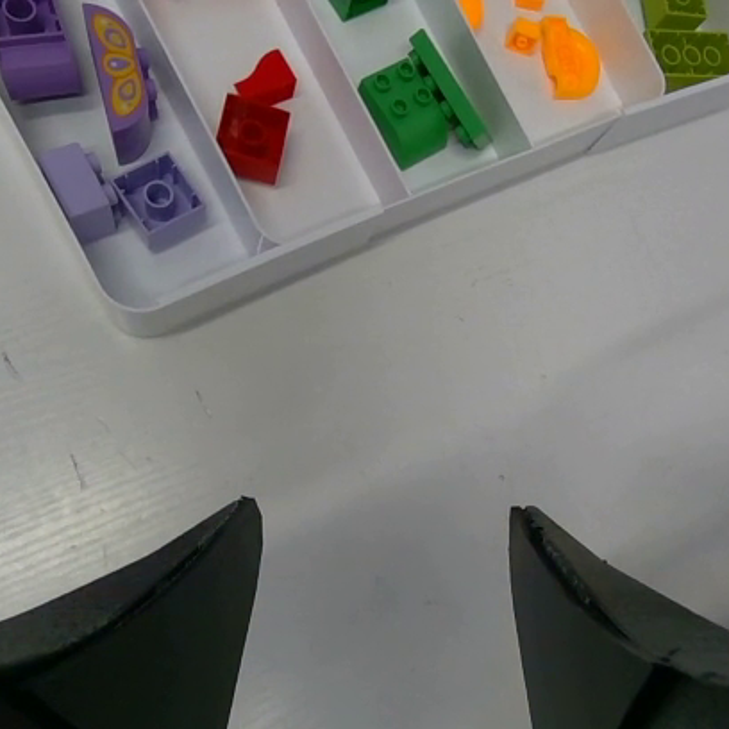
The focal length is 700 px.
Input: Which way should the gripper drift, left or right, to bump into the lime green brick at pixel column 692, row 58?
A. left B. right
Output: B
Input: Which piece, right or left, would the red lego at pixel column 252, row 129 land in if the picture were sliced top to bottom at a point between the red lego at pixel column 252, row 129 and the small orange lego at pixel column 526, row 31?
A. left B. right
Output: A
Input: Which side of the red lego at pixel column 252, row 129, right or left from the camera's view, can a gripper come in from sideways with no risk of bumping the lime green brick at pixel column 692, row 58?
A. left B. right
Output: A
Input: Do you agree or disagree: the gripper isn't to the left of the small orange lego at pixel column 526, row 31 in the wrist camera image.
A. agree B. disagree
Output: B
